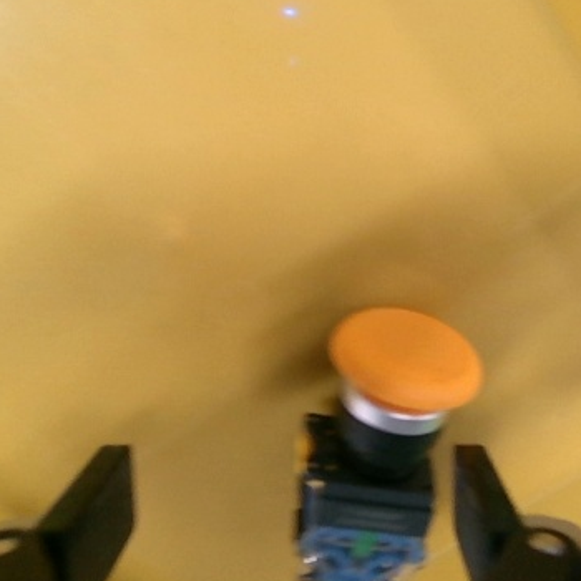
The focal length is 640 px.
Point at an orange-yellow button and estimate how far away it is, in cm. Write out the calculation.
Location: (400, 356)
Opposite edges: (331, 336), (479, 385)
Span in pixels = √((479 − 331)² + (385 − 336)²) = 156 px
Actual span ≈ 4.0 cm
Depth = focal length × actual span ÷ span in pixels = 640 × 4.0 ÷ 156 = 16.4 cm
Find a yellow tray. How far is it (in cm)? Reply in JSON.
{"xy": [234, 98], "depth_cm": 16.0}
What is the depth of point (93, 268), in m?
0.18
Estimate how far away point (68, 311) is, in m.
0.18
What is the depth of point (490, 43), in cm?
15.7
